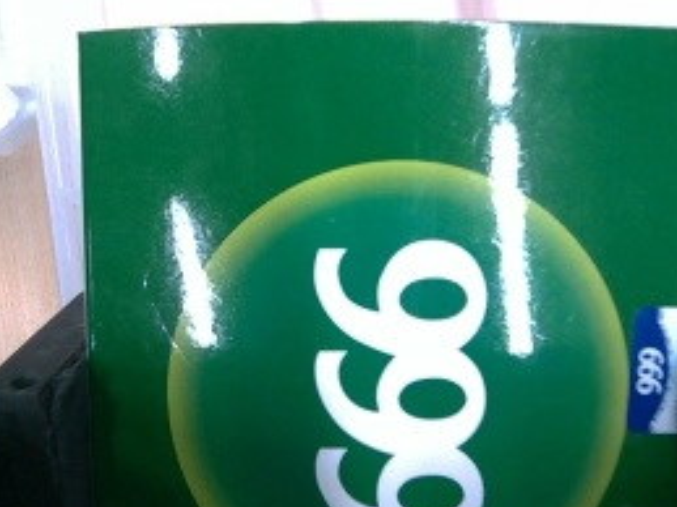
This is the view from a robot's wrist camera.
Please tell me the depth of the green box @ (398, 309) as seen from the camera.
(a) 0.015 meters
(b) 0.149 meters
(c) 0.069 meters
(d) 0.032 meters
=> c
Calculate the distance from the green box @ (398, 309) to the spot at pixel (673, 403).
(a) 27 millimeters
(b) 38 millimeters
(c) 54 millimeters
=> b
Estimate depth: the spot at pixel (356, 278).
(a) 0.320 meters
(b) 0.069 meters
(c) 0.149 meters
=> b
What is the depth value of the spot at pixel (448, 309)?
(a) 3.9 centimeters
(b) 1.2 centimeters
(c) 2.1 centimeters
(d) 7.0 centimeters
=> d
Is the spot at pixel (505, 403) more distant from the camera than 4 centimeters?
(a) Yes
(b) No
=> a
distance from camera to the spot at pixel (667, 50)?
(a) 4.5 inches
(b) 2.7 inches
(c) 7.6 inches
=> b
